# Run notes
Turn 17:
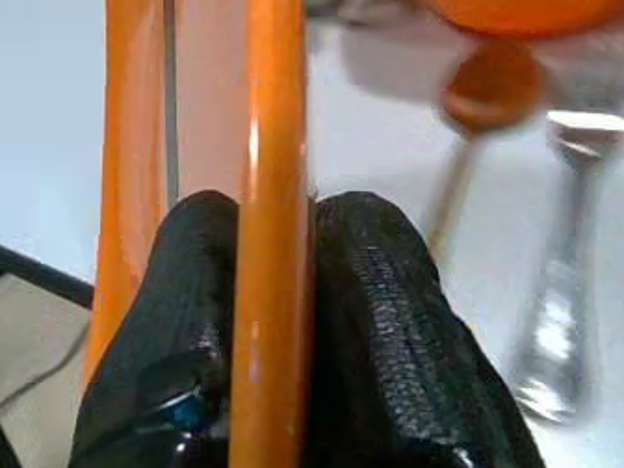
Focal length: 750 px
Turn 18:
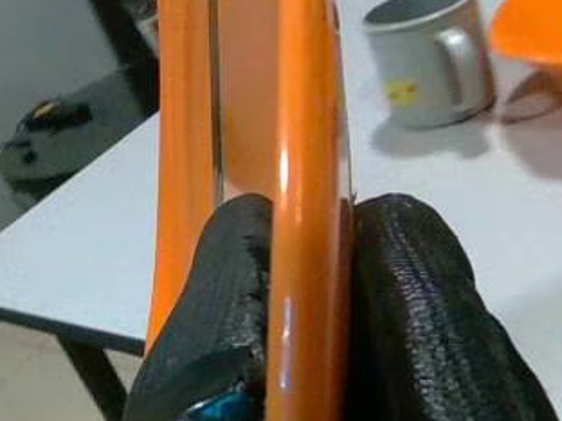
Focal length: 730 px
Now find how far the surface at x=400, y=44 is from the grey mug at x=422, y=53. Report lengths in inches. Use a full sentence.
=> The 3D distance between the grey mug at x=422, y=53 and the surface at x=400, y=44 comes to 0.6 inches.
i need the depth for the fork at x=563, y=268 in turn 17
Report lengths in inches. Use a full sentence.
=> The fork at x=563, y=268 in turn 17 lies at roughly 10.1 inches from the camera.
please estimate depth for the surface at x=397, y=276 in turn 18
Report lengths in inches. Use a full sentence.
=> From the look of it, the surface at x=397, y=276 in turn 18 is 2.8 inches from the camera.
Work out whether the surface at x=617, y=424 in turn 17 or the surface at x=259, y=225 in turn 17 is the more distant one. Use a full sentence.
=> When the surface at x=617, y=424 in turn 17 and the surface at x=259, y=225 in turn 17 are compared by camera distance, the farther is the surface at x=617, y=424 in turn 17.
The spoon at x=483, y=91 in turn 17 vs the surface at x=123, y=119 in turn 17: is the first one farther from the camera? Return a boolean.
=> true
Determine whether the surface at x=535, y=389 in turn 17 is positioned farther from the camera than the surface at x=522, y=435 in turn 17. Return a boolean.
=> true
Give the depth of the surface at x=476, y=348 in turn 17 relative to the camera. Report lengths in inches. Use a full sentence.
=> In camera coordinates, the surface at x=476, y=348 in turn 17 has a depth of 2.8 inches.
